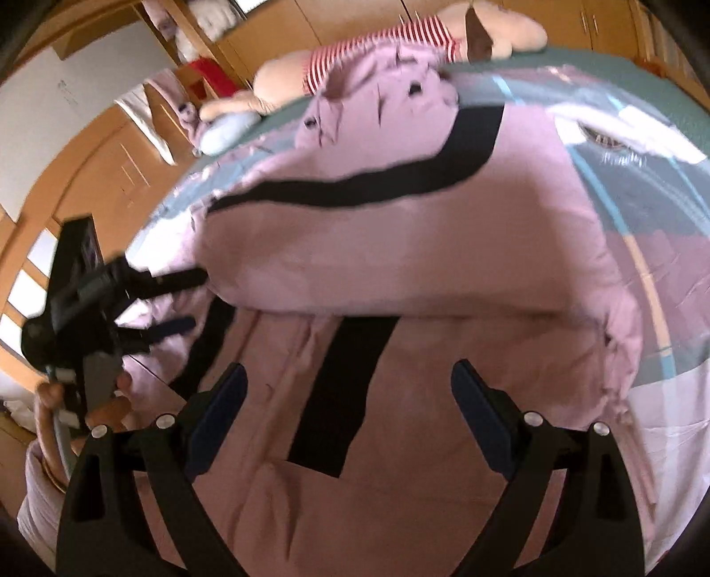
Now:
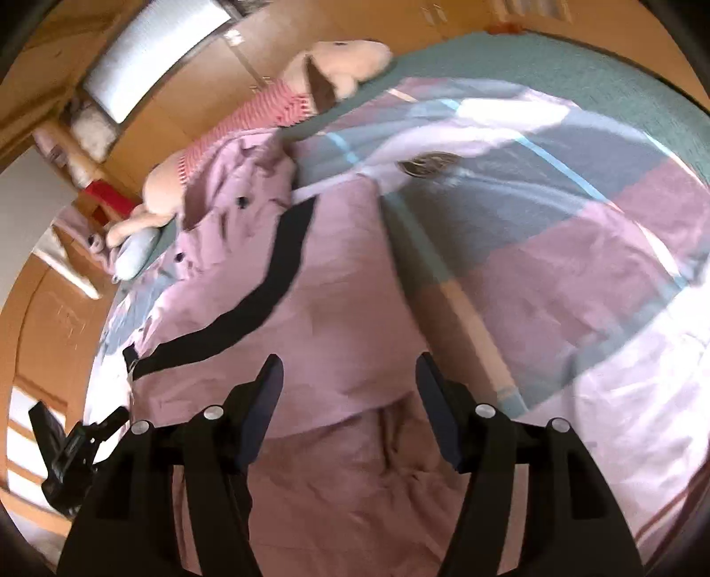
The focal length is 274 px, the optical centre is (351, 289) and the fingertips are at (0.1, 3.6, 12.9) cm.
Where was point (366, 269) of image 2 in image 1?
[565, 187]
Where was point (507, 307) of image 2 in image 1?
[674, 281]
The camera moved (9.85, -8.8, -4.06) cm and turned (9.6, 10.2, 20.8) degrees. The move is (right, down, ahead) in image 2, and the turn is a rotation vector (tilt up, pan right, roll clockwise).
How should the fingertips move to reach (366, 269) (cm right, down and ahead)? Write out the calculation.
Same point in image 1: (565, 187)
Lens distortion: too large to triangulate
Depth by eye ≈ 23.3 cm
Right of the camera = (x - centre x) · depth / focal length = (366 - 351) · 23.3 / 274 = 1.3 cm
Down from the camera = (y - centre y) · depth / focal length = (269 - 289) · 23.3 / 274 = -1.7 cm
From the fingertips = (right, down, depth) - fingertips = (1.3, -1.7, 23.3) - (0.1, 3.6, 12.9) = (1.2, -5.3, 10.4) cm
Would closing now pinch that exact spot? no
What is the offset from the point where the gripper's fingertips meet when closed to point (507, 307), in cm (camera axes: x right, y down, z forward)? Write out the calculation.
Same point in image 1: (674, 281)
Lens distortion: too large to triangulate
Depth by eye ≈ 18.9 cm
Right of the camera ≈ 12.2 cm
Down from the camera ≈ 1.4 cm
From the fingertips = (right, down, depth) - fingertips = (12.2, 1.4, 18.9) - (0.1, 3.6, 12.9) = (12.1, -2.2, 6.0) cm
Would closing now pinch that exact spot? no
